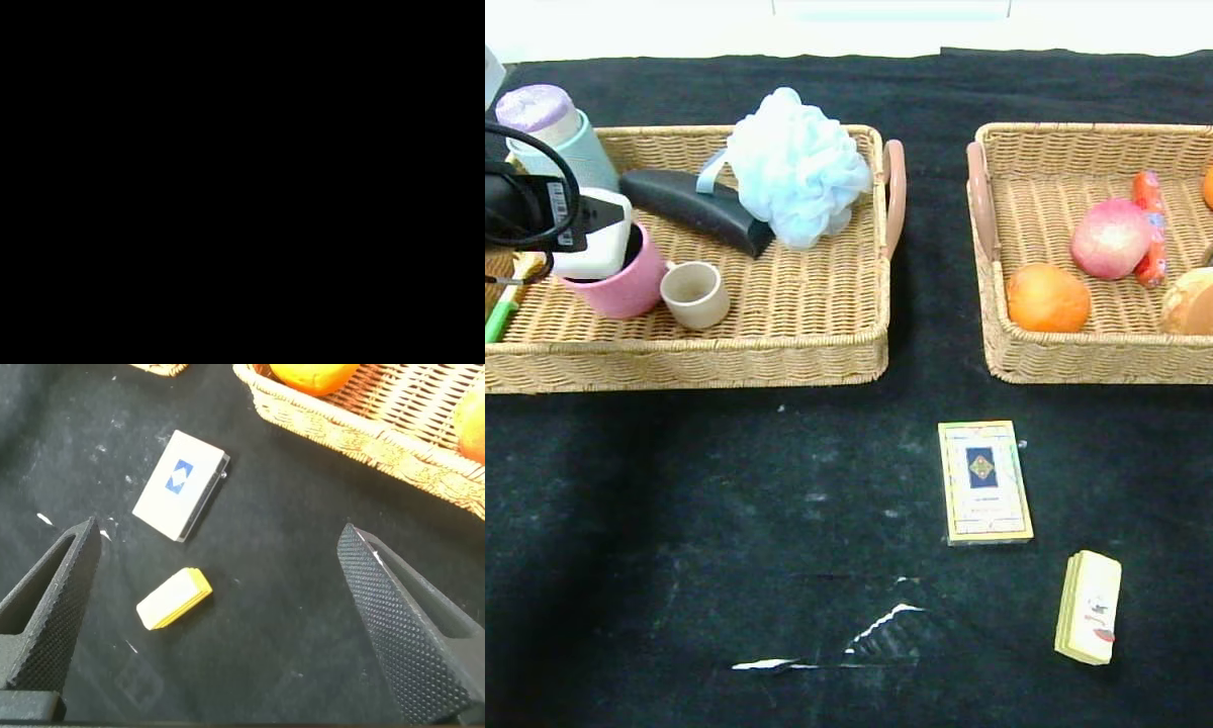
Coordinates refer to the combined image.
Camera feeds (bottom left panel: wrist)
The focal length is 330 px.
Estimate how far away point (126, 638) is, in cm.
35.3
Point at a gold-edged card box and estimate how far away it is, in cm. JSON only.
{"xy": [181, 485], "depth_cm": 32.8}
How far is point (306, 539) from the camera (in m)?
0.28
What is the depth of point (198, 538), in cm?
33.1
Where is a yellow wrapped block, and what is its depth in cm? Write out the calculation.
Pixel: (174, 598)
Edges: (142, 621), (204, 575)
Size in pixels = √((204 - 142)² + (621 - 575)²) = 77 px
True size ≈ 7.2 cm
Depth = focal length × true size / size in pixels = 330 × 7.2 / 77 = 30.9 cm
